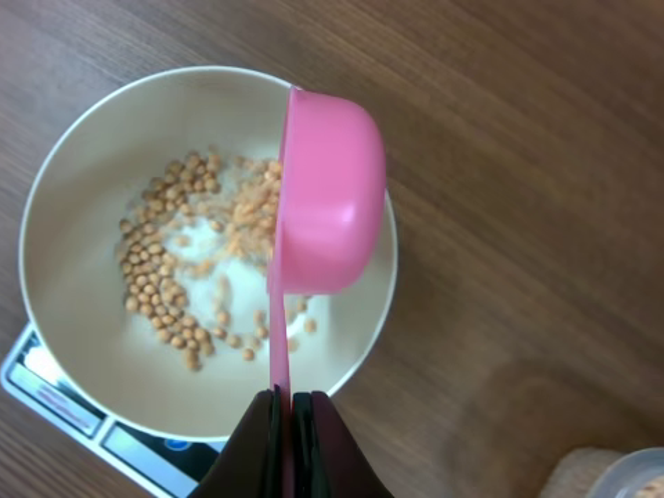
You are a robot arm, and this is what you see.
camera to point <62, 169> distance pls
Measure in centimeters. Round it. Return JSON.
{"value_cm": 20}
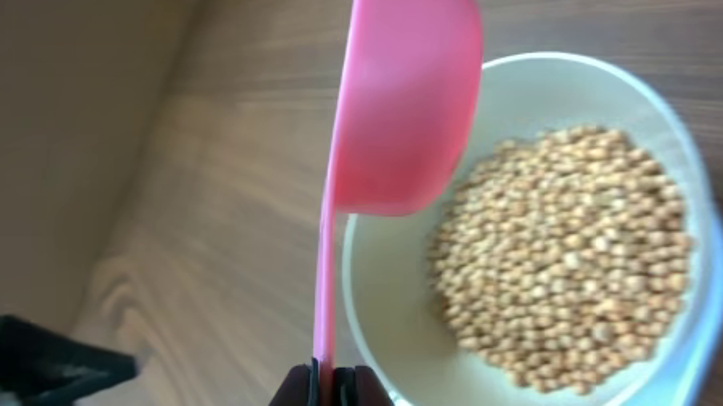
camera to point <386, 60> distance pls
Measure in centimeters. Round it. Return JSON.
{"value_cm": 11}
